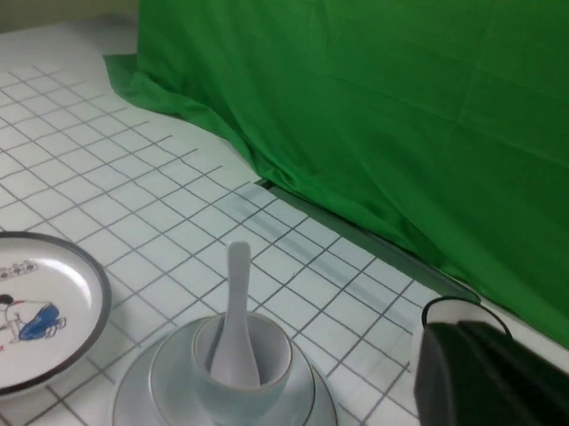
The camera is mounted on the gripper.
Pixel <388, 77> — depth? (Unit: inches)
Depth: 23.1 in.

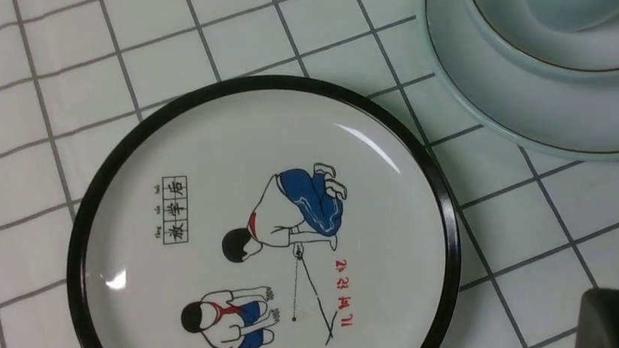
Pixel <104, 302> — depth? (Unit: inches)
Depth: 13.4 in.

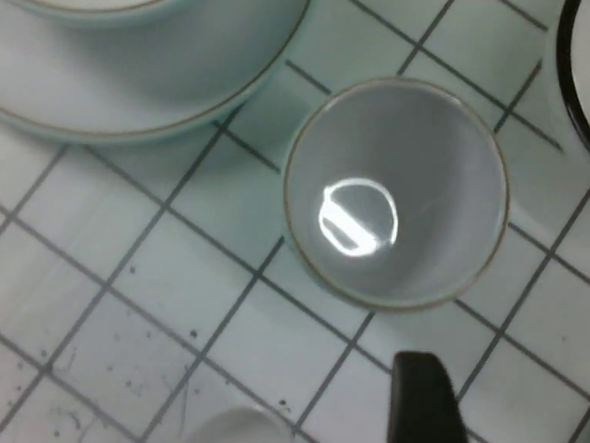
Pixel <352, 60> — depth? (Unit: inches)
Depth: 12.1 in.

